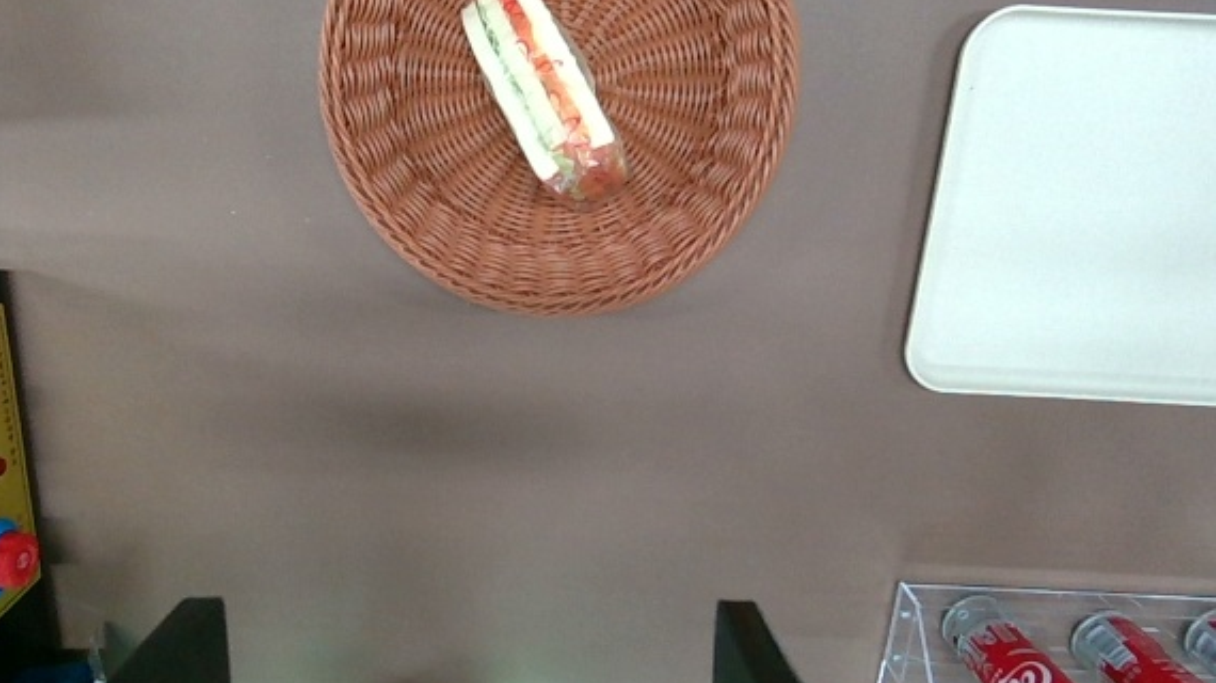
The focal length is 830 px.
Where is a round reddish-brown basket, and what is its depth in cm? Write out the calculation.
Position in the image: (406, 188)
Edge pixels: (318, 70), (796, 70)
Apparent span = 796 - 318 = 478 px
True span ≈ 29.1 cm
Depth = focal length · true span / apparent span = 830 · 29.1 / 478 = 50.5 cm
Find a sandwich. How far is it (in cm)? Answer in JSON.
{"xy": [542, 80], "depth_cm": 46.4}
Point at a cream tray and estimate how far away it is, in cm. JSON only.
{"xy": [1086, 210], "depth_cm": 57.4}
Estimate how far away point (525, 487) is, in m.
0.650
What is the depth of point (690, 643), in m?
0.690
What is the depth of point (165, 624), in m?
0.135
